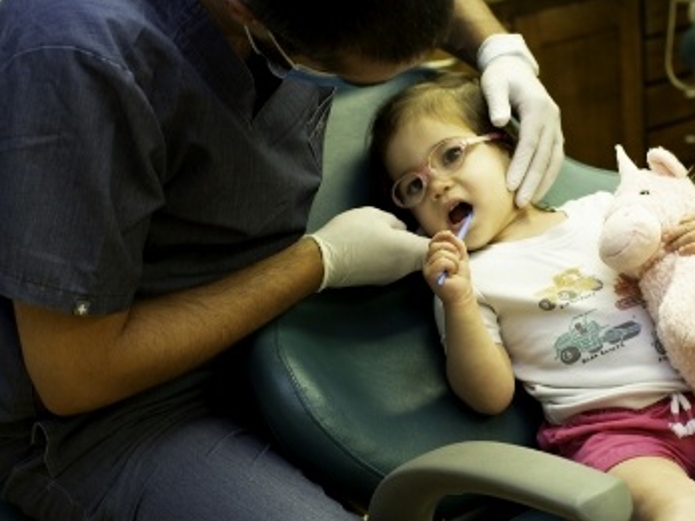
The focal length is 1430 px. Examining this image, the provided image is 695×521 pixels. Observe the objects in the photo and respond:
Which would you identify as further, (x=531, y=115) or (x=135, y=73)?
(x=531, y=115)

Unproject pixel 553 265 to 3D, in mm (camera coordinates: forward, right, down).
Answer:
(1604, 233, 6)

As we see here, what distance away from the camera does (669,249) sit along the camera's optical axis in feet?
5.14

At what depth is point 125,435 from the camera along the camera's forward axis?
147 centimetres

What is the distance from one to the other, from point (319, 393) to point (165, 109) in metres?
0.32

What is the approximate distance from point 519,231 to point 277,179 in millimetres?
326

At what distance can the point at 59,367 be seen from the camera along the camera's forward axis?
1335 mm

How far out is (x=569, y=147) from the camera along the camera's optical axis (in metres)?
3.14

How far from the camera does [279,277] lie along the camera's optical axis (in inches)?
57.7

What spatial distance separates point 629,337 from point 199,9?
1.94 ft

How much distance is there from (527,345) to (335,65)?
466mm

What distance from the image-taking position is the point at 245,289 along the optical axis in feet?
4.75

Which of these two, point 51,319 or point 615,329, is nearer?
point 51,319

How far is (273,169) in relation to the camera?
148 centimetres

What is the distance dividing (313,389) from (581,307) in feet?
1.12

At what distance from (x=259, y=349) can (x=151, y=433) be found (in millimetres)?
140

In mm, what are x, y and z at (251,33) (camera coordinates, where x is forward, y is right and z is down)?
(1338, -88, -211)

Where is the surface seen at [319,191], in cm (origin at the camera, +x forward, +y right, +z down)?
(164, -3, -8)

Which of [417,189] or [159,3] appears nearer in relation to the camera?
[159,3]

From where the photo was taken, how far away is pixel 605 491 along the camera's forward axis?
112 centimetres

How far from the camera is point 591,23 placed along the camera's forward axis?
10.2 feet
